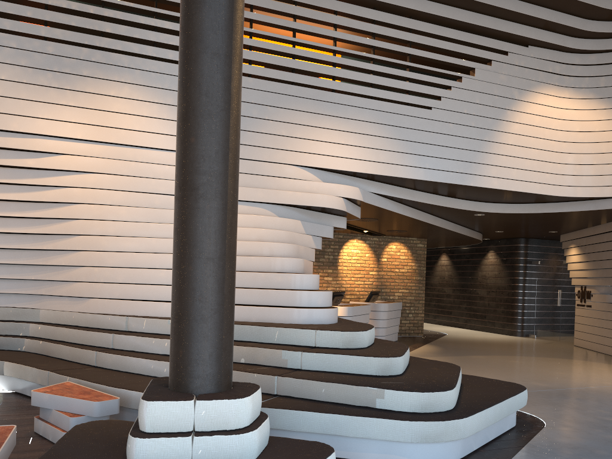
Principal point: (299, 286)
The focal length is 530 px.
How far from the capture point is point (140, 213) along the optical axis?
20.3 feet

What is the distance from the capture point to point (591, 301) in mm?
12002

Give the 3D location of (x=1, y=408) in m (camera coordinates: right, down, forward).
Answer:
(-2.96, 1.21, 5.22)

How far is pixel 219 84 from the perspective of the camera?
2.98 metres

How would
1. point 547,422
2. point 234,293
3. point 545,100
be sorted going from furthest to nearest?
1. point 545,100
2. point 547,422
3. point 234,293

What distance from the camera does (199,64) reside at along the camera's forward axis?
296 cm

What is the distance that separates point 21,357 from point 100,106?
9.92 ft

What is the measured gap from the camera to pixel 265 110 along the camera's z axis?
6783mm

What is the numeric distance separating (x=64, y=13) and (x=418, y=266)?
32.5ft

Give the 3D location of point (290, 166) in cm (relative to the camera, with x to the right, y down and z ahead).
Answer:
(-13, -158, 694)

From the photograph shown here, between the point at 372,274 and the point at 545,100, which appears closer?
the point at 545,100

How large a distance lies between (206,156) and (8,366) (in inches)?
164

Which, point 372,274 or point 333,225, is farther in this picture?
point 372,274

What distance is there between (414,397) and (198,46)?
2843 millimetres

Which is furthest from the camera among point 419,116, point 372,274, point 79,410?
point 372,274

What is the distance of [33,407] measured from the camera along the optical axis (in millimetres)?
5308

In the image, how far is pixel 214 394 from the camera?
2.97 m

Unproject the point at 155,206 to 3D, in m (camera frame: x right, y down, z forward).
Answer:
(-1.72, -0.96, 6.30)

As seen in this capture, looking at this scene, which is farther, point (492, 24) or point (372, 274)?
point (372, 274)

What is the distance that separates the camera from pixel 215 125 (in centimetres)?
298

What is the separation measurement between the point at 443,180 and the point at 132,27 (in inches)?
183

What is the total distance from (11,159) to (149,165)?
1465mm

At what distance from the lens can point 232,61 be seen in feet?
9.93
